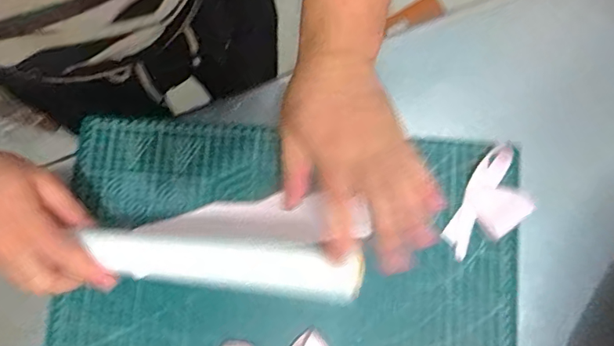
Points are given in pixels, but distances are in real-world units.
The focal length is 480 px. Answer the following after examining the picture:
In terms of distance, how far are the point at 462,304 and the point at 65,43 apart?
1.320ft

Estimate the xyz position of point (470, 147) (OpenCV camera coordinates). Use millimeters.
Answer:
(163, -25, 480)

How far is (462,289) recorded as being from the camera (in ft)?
1.521

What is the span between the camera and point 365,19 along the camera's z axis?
33.8 centimetres

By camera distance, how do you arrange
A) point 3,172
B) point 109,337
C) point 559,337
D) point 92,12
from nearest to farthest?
point 92,12
point 3,172
point 109,337
point 559,337

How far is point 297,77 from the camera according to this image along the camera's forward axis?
350 mm

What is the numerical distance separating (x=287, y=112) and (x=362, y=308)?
0.218 metres

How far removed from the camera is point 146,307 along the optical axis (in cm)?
45.8

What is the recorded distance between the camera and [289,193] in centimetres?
36.2

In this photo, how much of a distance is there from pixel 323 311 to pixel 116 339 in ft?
0.659

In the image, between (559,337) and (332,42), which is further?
(559,337)

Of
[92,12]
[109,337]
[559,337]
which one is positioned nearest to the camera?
[92,12]

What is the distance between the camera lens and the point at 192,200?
1.580ft

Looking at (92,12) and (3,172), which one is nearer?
(92,12)

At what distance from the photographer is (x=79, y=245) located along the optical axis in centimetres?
37.5

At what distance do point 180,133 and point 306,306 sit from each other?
8.46 inches

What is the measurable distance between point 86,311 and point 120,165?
5.76 inches

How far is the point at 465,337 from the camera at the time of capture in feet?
1.491

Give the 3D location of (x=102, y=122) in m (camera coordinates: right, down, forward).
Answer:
(-0.214, -0.053, 0.499)

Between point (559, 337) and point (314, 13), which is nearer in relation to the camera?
point (314, 13)

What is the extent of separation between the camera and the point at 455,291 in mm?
463

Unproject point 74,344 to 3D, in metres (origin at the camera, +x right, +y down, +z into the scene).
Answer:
(-0.224, 0.165, 0.456)

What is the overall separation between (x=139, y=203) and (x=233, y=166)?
0.334 ft
